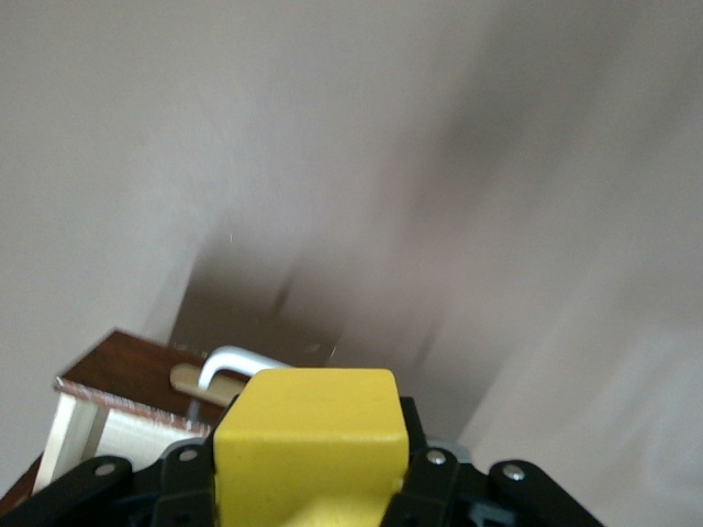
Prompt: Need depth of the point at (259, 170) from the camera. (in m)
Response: 0.409

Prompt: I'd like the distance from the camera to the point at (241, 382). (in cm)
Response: 33.5

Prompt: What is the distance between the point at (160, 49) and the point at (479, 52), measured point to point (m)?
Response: 0.286

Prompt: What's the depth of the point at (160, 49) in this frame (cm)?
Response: 37.4

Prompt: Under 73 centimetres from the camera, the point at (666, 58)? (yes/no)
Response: Yes.

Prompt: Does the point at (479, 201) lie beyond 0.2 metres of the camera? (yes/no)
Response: Yes.

